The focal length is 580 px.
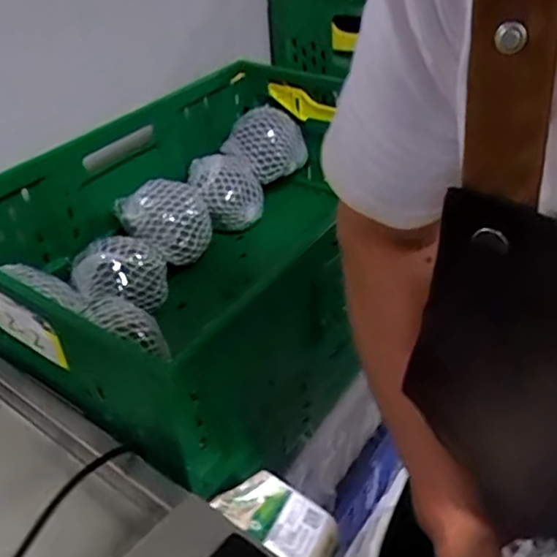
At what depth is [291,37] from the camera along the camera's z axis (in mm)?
1062

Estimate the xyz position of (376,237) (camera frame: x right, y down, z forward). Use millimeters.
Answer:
(64, -27, 378)

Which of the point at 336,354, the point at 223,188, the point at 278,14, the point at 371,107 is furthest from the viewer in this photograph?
the point at 278,14

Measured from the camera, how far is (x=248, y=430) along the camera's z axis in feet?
1.866

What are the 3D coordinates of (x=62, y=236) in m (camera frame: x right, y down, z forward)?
(-0.298, -0.058, 0.796)

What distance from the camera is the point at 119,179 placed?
0.839 metres

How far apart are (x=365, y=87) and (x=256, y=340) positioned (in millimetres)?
278

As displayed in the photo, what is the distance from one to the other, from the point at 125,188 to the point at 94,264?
0.545 ft

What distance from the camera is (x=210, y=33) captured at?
3.444 feet

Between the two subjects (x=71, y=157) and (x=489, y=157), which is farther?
(x=71, y=157)

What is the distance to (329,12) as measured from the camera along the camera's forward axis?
1.051 m

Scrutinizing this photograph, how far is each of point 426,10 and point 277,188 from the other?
2.481 ft

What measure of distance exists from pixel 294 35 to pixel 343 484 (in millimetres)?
822

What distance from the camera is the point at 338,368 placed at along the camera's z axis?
0.729 m

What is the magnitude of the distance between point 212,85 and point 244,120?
7.6 cm

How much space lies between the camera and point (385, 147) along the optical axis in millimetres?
308

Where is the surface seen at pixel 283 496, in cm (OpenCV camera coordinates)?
(0.4, 17.8, 47.1)

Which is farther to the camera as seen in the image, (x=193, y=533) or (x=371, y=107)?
(x=193, y=533)

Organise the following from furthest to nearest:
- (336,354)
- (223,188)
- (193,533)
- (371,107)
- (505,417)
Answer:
1. (223,188)
2. (336,354)
3. (193,533)
4. (371,107)
5. (505,417)

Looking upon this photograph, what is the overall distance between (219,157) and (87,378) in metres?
0.497

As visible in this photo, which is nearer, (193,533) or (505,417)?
(505,417)

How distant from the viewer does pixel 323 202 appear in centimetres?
102.4

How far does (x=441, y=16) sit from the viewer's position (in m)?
0.236
